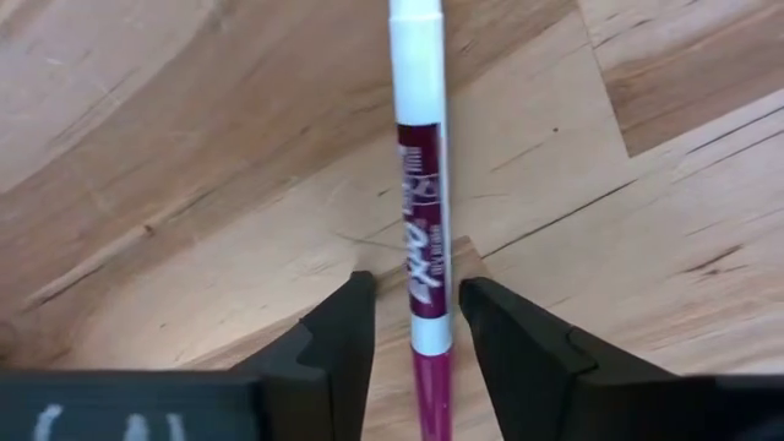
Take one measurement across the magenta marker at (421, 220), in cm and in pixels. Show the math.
Actual size ≈ 1.1 cm
Edges: (403, 221), (448, 219)
Size in the image = √((448 - 403)² + (221 - 219)²) = 45 px
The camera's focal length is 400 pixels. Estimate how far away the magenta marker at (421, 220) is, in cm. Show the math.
Depth = focal length × actual size / size in the image = 400 × 1.1 / 45 = 9.8 cm
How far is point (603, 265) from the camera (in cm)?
10.1
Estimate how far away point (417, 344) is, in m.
0.108
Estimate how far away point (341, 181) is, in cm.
10.0
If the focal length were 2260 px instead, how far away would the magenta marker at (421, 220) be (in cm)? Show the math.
Depth = focal length × actual size / size in the image = 2260 × 1.1 / 45 = 55.2 cm
